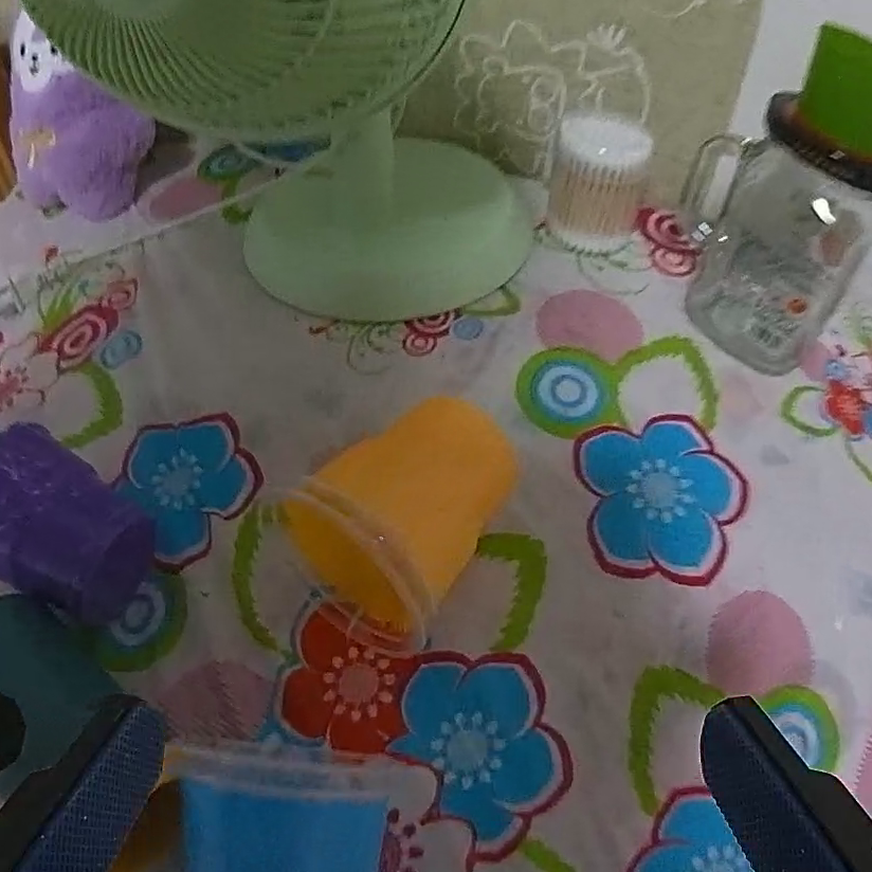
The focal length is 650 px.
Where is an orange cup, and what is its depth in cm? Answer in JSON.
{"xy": [405, 503], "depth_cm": 21.3}
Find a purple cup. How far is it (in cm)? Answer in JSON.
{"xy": [46, 524], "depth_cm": 22.1}
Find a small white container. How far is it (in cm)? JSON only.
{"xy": [596, 180], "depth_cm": 32.4}
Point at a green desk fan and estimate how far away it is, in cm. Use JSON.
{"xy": [331, 111], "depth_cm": 22.0}
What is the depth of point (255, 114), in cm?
21.8
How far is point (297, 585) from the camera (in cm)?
26.8
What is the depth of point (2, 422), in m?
0.312
